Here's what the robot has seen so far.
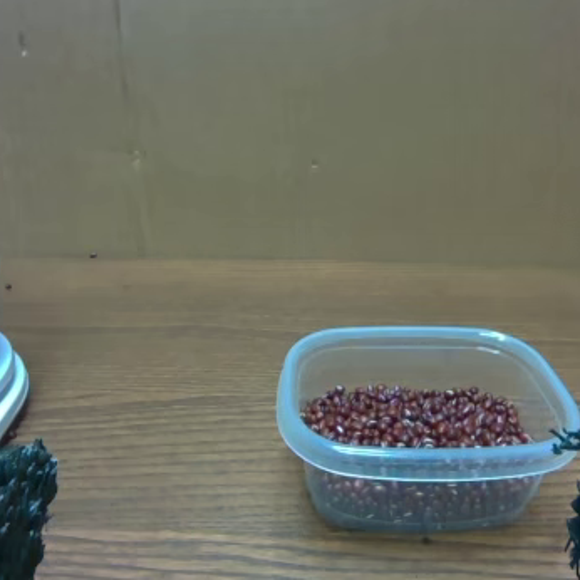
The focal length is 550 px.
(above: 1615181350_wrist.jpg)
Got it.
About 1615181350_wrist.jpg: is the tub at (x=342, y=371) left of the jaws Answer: no
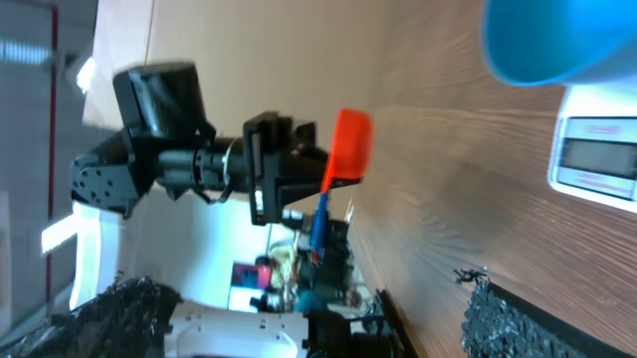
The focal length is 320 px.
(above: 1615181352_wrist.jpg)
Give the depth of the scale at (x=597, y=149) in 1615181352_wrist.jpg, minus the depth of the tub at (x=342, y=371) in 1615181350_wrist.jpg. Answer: -0.118 meters
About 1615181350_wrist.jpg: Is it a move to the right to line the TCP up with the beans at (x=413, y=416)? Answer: yes
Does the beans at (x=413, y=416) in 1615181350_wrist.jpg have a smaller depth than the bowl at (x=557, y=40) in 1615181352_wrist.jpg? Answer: no
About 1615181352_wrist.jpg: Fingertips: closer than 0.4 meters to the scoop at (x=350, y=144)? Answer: yes
